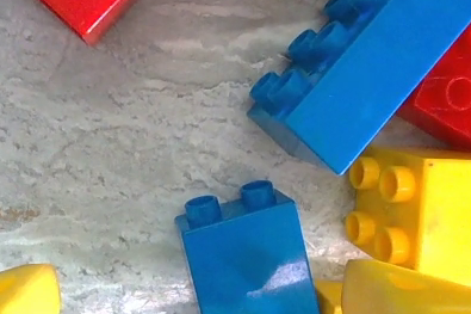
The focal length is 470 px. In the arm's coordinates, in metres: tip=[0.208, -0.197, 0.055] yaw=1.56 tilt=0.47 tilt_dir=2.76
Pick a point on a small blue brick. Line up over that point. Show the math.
Small blue brick: at (252, 271)
Going straight down, the gripper lands at: (178, 244)
Gap right in the image ≈ 0.020 m
Gap up in the image ≈ -0.007 m
Image right, in the arm's axes = (cos(yaw), sin(yaw)) = (cos(1.56), sin(1.56)) = (0.011, 1.000)
Image up, in the arm's axes = (-sin(yaw), cos(yaw)) = (-1.000, 0.011)
Move = gap right × image right + gap up × image up = 0.020 × (0.011, 1.000) + (-0.007) × (-1.000, 0.011) = (0.007, 0.020) m
New position = tip + move = (0.208, -0.197) + (0.007, 0.020) = (0.215, -0.177) m
Length of the move = √(0.007² + 0.020²) = 0.021 m
Lined up before moving (within 0.02 m)? 0.021 ≥ 0.02, so no
